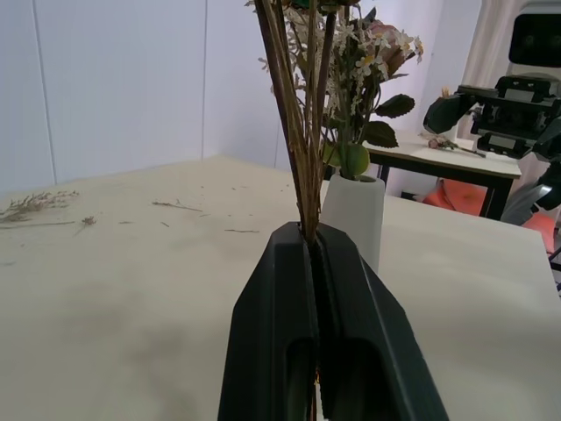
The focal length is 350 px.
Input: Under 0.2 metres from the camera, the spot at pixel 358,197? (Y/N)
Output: N.
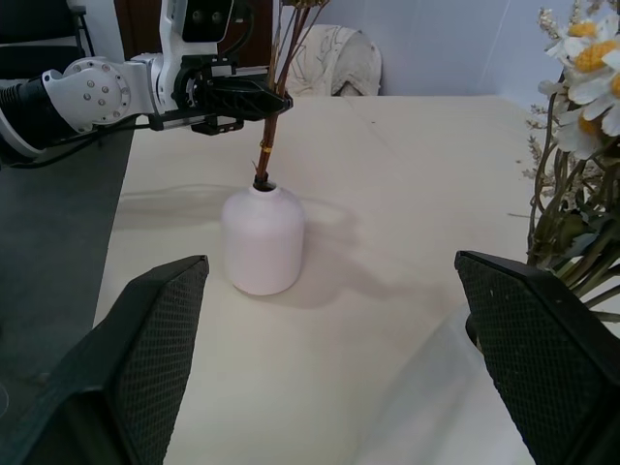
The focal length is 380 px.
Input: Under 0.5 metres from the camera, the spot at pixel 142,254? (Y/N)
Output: Y.
